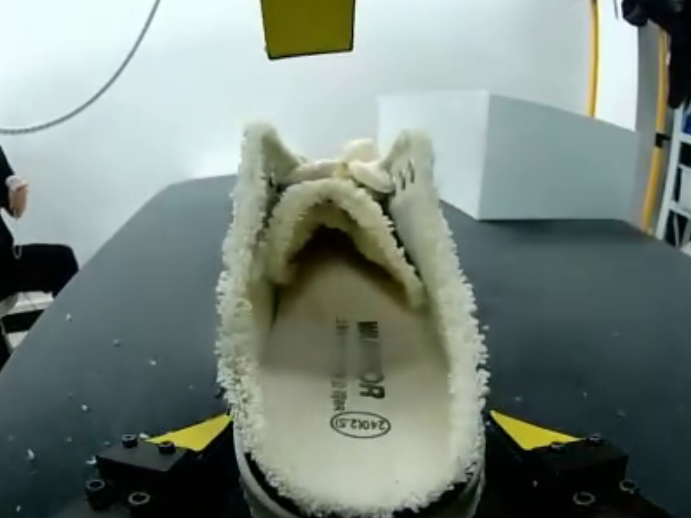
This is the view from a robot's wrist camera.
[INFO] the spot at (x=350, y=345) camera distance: 0.136 m
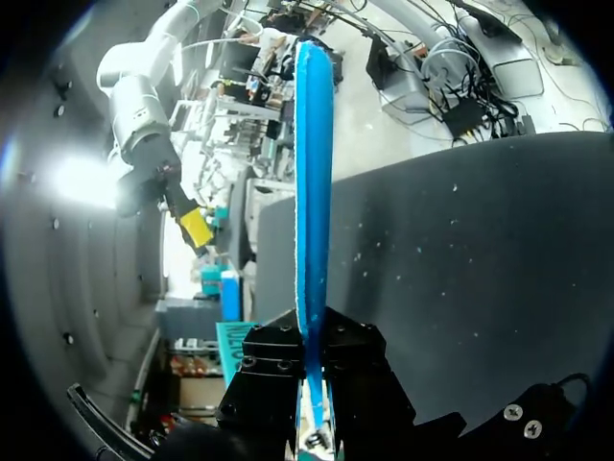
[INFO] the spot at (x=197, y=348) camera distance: 2.818 m
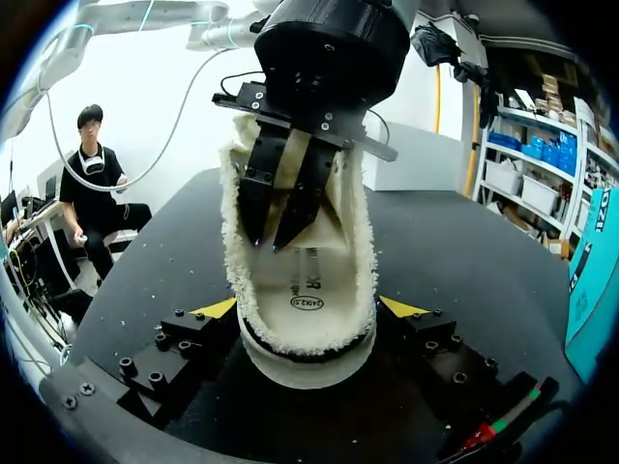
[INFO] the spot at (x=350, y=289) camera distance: 0.114 m
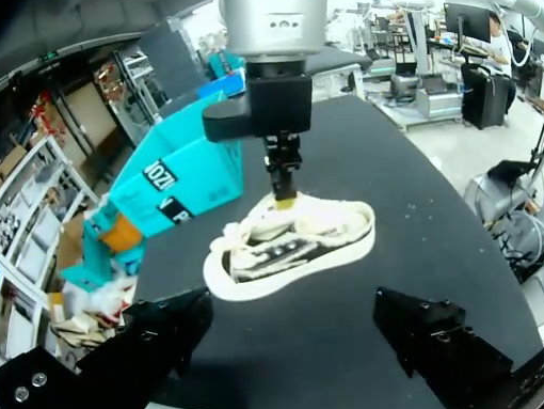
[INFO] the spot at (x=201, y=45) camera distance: 4.086 m
